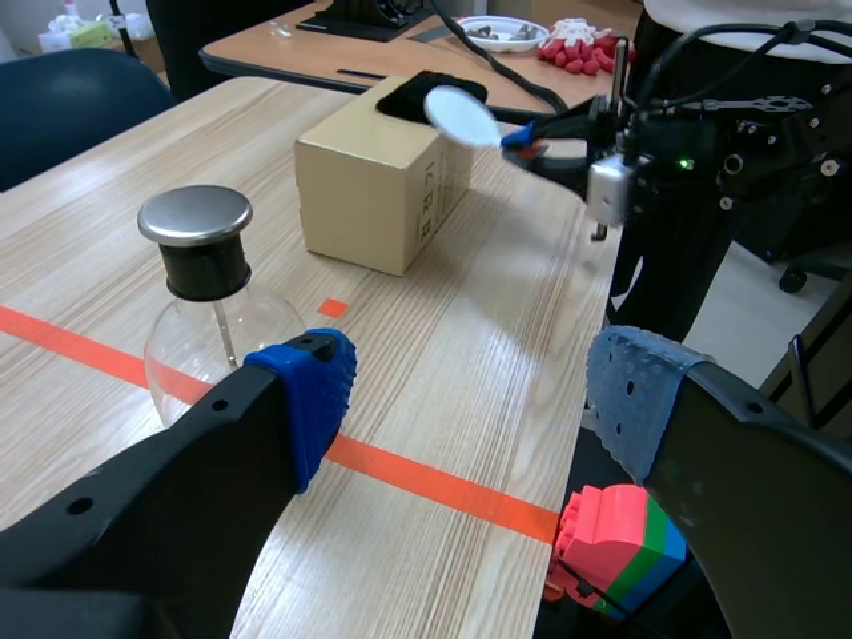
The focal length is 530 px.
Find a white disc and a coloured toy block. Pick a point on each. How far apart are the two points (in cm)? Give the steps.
White disc: pixel (461, 113), depth ~ 43.3 cm
Coloured toy block: pixel (614, 546), depth ~ 25.2 cm
Difference across the image ~ 29.2 cm
Depth difference = 43.3 - 25.2 = 18.1 cm
Straight-line distance = sqrt(difference across the image**2 + depth difference**2) = sqrt(29.2**2 + 18.1**2) = 34.4 cm
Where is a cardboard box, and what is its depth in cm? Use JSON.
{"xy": [380, 179], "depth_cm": 40.2}
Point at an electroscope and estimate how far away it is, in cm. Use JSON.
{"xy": [201, 286], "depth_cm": 24.8}
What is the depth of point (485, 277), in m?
0.461
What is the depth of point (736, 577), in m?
0.087
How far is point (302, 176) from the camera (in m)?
0.430
